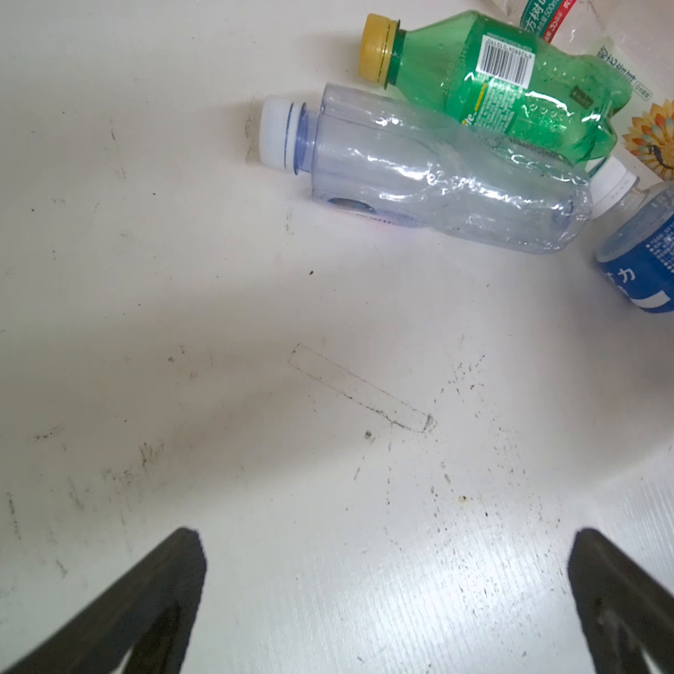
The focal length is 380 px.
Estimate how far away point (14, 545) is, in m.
0.165
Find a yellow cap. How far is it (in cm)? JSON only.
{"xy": [379, 33], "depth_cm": 20.6}
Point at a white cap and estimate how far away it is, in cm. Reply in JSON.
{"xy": [278, 130], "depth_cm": 18.6}
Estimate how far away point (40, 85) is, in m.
0.205
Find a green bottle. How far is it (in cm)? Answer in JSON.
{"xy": [481, 71], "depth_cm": 20.1}
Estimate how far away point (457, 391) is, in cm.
22.2
